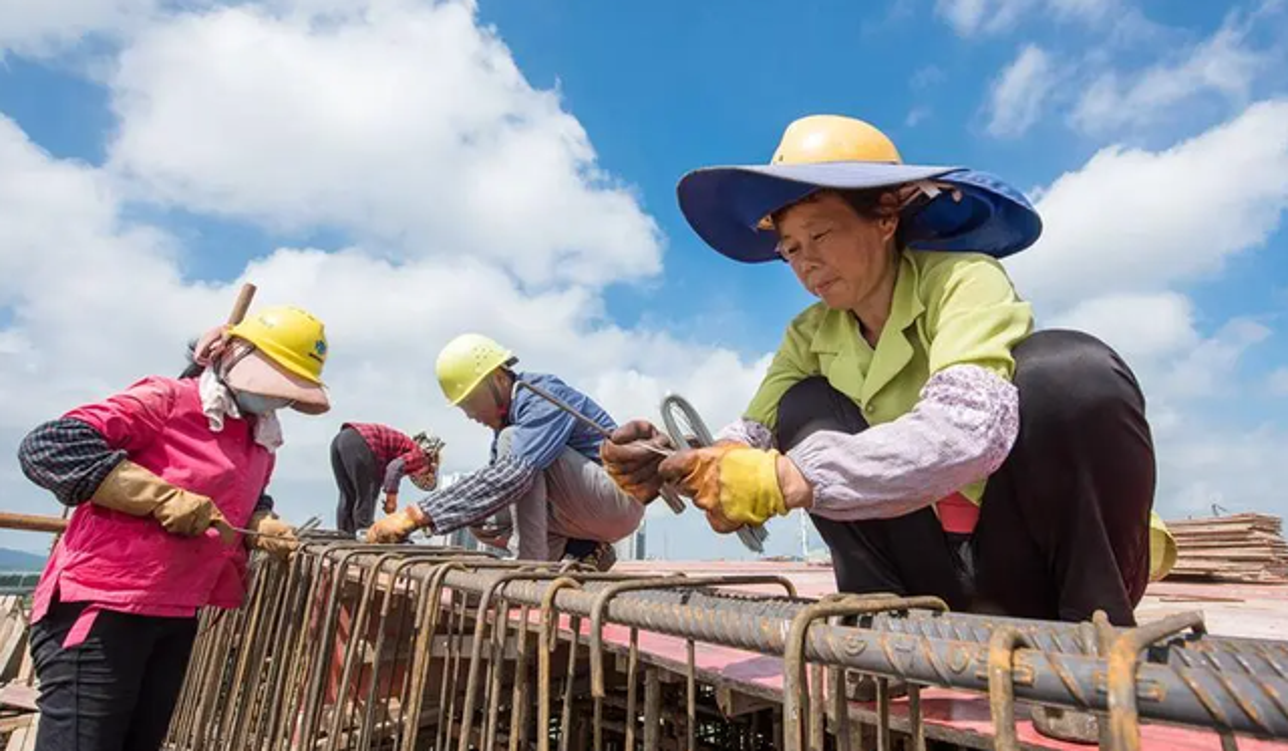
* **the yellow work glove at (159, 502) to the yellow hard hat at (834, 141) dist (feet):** 5
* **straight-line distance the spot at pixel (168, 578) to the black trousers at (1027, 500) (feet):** 6
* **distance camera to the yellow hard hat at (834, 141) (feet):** 5
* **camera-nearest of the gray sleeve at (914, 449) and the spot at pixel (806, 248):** gray sleeve at (914, 449)
